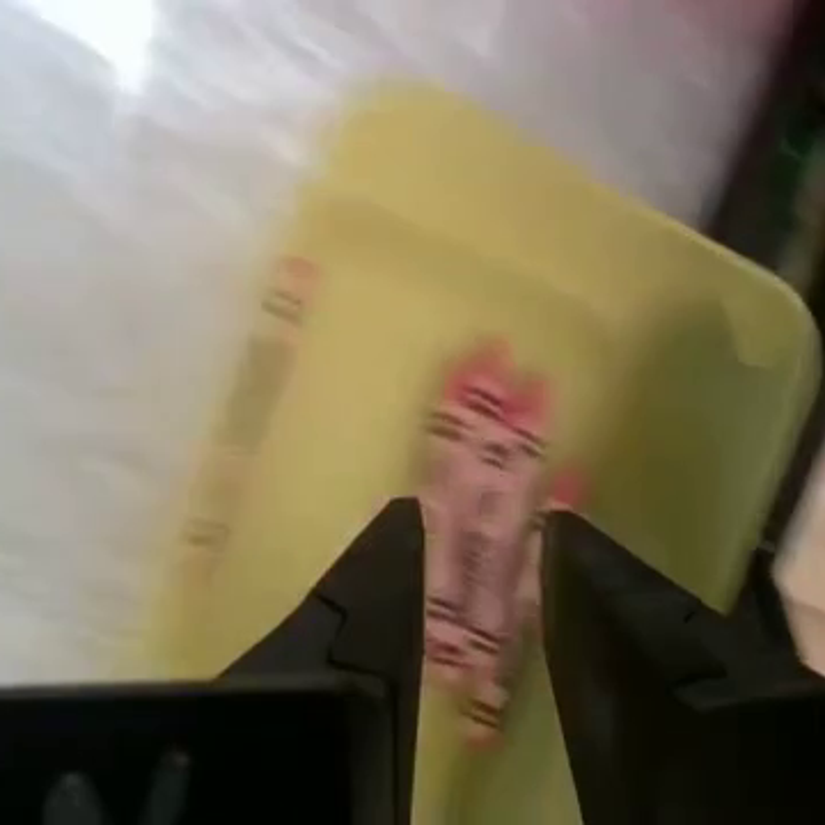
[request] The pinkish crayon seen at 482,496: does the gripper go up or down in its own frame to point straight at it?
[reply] down
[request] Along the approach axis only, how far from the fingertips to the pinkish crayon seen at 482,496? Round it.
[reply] 10 cm
